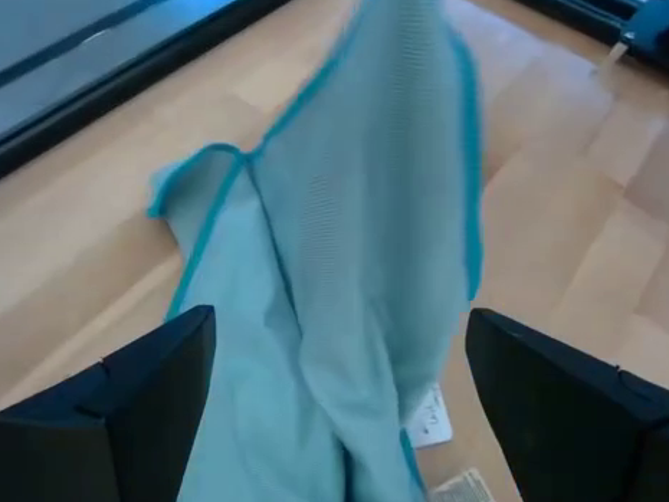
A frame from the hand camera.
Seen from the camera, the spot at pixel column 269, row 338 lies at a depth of 28.7 cm.
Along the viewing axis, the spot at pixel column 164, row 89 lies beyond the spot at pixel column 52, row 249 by 9.7 cm.
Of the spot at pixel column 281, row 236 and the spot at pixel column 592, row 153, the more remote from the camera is the spot at pixel column 592, row 153.
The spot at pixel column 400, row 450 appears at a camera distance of 25.7 cm.
